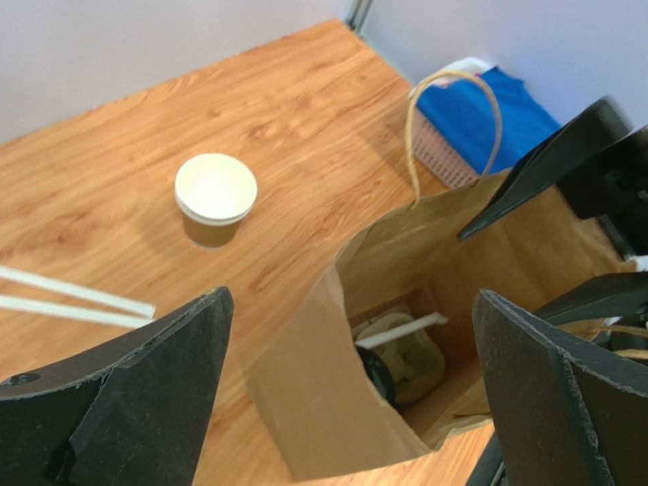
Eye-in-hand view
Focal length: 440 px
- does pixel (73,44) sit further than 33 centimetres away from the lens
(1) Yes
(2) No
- (1) Yes
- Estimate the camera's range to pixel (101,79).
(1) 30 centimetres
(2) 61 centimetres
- (2) 61 centimetres
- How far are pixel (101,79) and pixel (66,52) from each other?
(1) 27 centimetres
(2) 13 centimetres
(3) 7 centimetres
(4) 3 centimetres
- (3) 7 centimetres
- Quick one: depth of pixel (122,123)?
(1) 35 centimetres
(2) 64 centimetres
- (2) 64 centimetres
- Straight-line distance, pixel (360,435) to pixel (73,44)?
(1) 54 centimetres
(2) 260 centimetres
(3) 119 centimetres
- (1) 54 centimetres
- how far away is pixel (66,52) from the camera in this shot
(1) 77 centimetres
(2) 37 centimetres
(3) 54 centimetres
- (3) 54 centimetres
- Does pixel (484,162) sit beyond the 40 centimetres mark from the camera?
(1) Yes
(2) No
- (1) Yes
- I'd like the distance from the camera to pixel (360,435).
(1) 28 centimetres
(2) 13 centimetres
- (1) 28 centimetres
